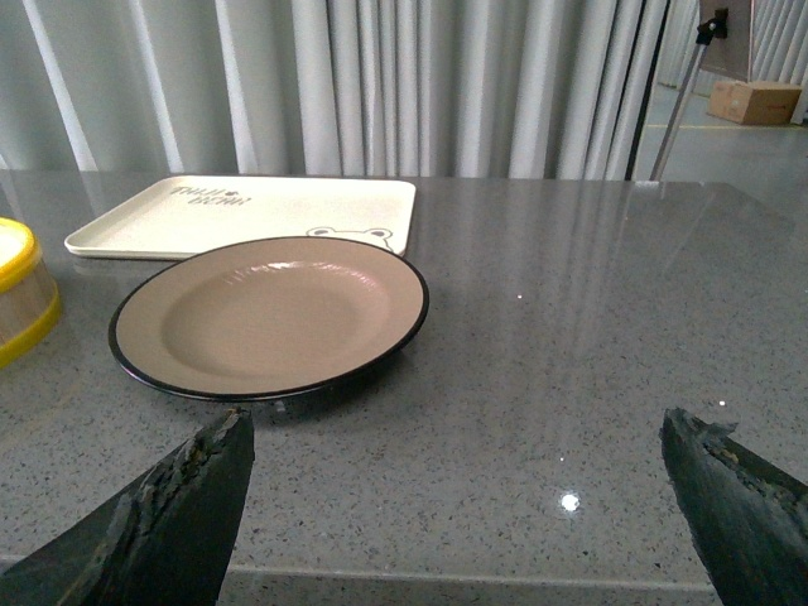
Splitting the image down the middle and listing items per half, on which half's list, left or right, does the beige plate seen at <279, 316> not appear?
Right.
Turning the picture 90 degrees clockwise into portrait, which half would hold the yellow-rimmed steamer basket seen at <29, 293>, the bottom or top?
Top.
